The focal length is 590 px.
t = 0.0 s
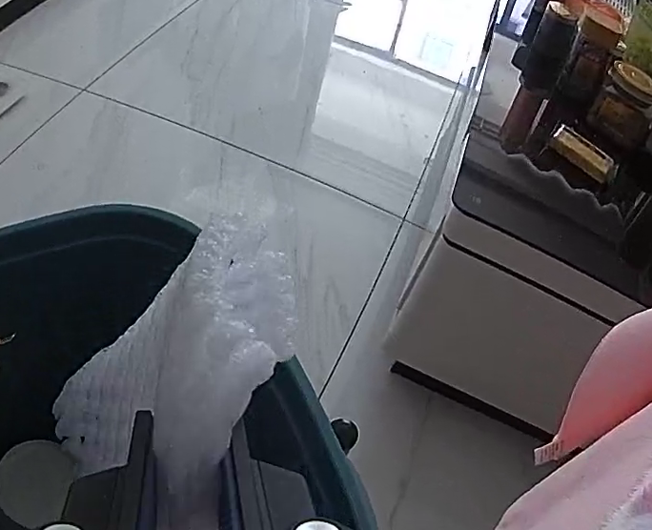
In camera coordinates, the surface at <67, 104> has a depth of 124.2 centimetres.
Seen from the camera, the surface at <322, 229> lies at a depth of 115.8 centimetres.
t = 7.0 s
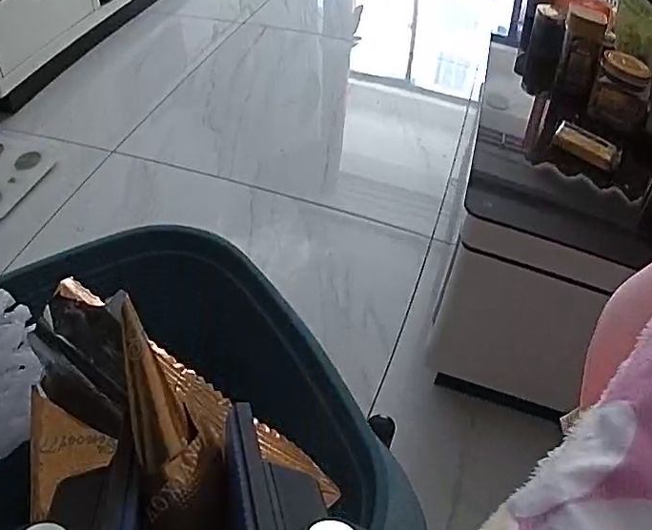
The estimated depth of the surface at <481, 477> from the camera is 87.7 centimetres.
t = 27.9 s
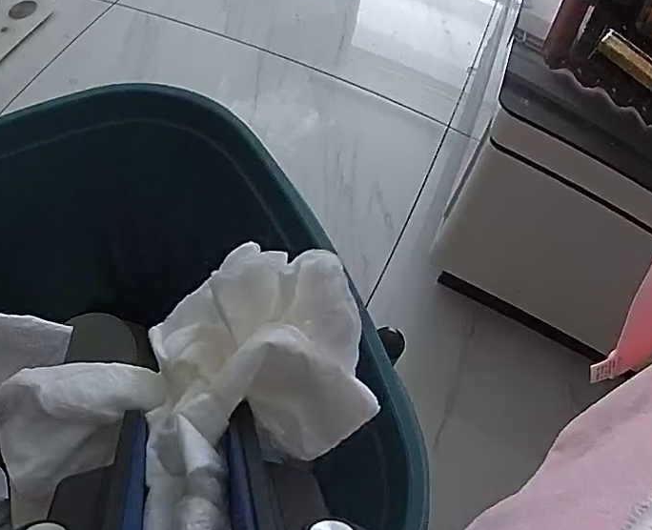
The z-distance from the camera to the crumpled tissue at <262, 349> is 11.4 centimetres.
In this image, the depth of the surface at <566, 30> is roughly 70.7 centimetres.
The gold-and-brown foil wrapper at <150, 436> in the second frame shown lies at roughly 9.9 centimetres from the camera.
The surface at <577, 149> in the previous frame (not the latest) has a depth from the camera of 78.0 centimetres.
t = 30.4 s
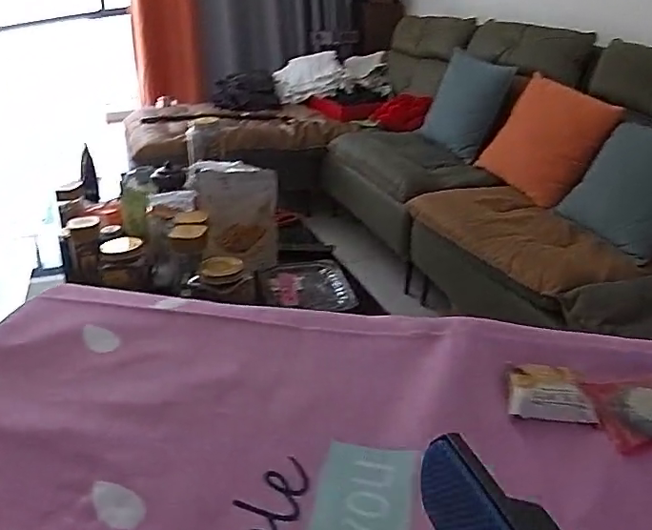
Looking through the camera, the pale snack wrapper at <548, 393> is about 33.9 centimetres away.
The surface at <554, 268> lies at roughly 129.1 centimetres from the camera.
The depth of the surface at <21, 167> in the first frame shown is 109.3 centimetres.
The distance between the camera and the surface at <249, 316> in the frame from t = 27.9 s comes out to 12.4 centimetres.
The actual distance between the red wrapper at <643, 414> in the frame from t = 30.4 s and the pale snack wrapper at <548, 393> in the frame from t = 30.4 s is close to 7.0 centimetres.
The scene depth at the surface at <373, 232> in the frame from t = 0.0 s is 118.6 centimetres.
